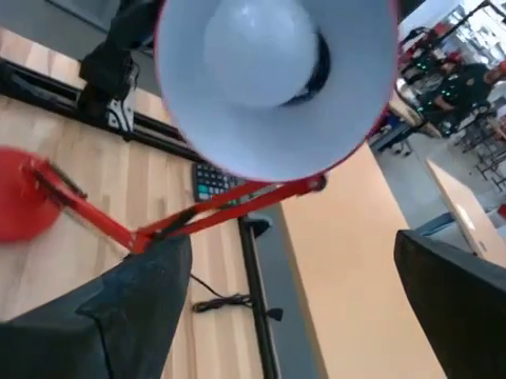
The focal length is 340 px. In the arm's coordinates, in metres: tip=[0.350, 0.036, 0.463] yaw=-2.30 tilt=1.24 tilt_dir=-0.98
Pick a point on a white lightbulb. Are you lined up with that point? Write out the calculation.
White lightbulb: at (263, 37)
Spot straight below the gripper: below the image
Gap right in the image: about -0.023 m
Gap up in the image: about 0.112 m
Image right, in the arm's axes = (cos(yaw), sin(yaw)) = (cos(-2.30), sin(-2.30)) = (-0.666, -0.746)
Image up, in the arm's axes = (-sin(yaw), cos(yaw)) = (0.746, -0.666)
Move = gap right * image right + gap up * image up = -0.023 * (-0.666, -0.746) + 0.112 * (0.746, -0.666) = (0.099, -0.057) m
New position = tip + move = (0.350, 0.036) + (0.099, -0.057) = (0.449, -0.021) m
Distance to move = sqrt(0.099^2 + (-0.057)^2) = 0.114 m
Lined up (within 0.02 m)? 0.114 >= 0.02, so no
